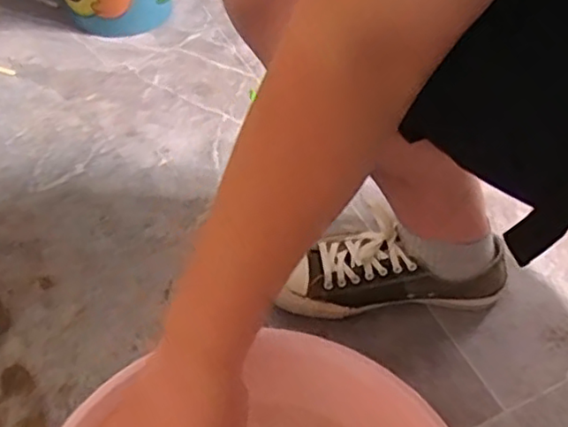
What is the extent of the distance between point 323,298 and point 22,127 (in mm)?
536

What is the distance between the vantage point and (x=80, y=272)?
78.4 centimetres

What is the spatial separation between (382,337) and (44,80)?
0.690m

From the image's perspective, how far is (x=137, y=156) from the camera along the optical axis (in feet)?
3.032

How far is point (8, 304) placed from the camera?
0.761m

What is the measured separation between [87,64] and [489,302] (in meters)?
0.733

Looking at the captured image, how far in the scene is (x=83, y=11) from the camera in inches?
42.28

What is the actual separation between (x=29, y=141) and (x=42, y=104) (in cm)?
8.2

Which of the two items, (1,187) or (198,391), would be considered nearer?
(198,391)

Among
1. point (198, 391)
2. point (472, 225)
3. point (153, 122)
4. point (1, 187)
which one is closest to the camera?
point (198, 391)

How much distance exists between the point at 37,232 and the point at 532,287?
62.9 centimetres

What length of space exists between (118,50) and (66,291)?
0.500 m

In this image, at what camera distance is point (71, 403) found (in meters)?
0.686

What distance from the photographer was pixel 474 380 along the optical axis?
0.728 meters

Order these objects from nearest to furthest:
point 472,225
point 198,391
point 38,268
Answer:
point 198,391 < point 472,225 < point 38,268

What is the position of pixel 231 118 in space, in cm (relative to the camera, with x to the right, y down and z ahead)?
(-8.3, -15.0, 98.9)

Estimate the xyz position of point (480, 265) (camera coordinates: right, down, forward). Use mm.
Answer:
(220, 57, 735)

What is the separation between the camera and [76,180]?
0.880 metres

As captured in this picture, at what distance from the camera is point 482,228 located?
0.695 m

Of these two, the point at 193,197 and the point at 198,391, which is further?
the point at 193,197

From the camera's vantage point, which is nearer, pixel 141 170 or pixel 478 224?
pixel 478 224

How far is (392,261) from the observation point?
72.2 centimetres

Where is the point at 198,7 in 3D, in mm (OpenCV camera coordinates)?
(-162, -388, 1174)
